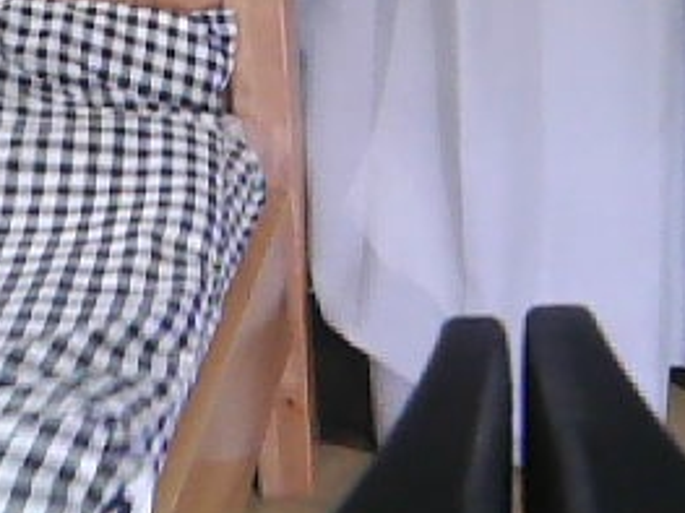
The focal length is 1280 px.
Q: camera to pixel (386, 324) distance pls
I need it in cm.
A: 141.7
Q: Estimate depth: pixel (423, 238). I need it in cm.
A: 136.7
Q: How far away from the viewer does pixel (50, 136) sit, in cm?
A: 105.8
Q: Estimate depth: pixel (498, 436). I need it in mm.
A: 94
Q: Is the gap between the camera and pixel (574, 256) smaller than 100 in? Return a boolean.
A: true
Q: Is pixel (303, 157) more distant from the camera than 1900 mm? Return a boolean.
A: false
